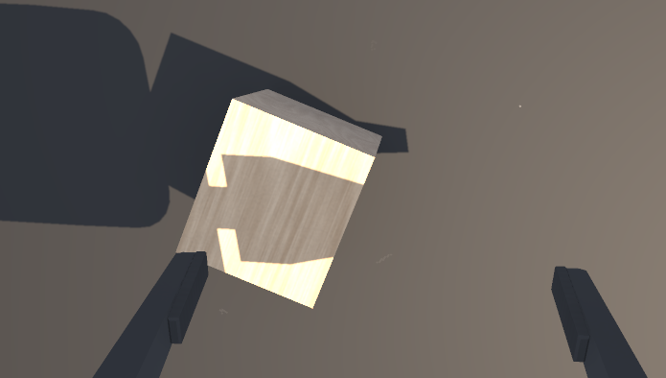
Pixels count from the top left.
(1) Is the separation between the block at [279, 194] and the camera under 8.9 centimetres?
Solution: nope
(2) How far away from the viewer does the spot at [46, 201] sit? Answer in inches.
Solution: I'd say 9.9 inches.
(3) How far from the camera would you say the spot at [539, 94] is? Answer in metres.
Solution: 0.227 metres.
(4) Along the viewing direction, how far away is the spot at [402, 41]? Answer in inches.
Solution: It's 9.0 inches away.
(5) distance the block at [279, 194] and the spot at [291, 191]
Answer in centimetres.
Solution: approx 0.3 centimetres
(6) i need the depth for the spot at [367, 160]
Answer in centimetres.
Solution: 18.9 centimetres, roughly.
